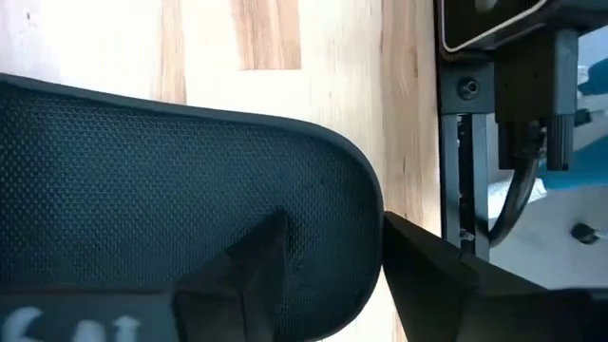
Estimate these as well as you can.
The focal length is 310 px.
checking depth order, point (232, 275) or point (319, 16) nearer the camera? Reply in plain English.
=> Point (232, 275).
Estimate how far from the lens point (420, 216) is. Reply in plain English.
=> It's about 106 mm away.
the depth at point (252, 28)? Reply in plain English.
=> I'd say 95 mm.
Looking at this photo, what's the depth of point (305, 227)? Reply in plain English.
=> It's about 102 mm away.
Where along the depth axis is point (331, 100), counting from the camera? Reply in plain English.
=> Roughly 99 mm.
